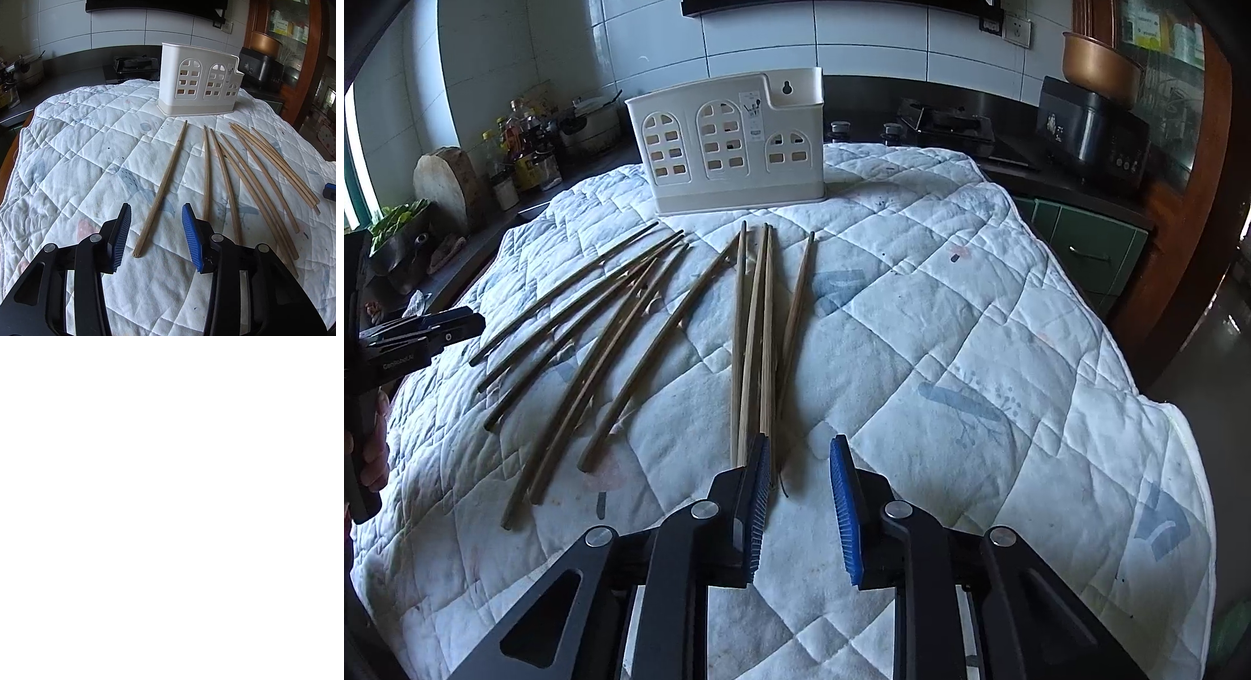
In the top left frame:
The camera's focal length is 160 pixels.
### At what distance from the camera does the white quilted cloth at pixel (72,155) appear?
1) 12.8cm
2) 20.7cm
2) 20.7cm

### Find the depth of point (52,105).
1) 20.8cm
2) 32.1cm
2) 32.1cm

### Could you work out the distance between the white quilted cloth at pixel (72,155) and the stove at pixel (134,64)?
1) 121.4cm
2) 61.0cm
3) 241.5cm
2) 61.0cm

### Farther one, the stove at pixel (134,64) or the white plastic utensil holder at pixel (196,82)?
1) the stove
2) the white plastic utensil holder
1) the stove

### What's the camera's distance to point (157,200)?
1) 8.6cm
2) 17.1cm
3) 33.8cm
2) 17.1cm

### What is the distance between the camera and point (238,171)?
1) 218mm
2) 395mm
1) 218mm

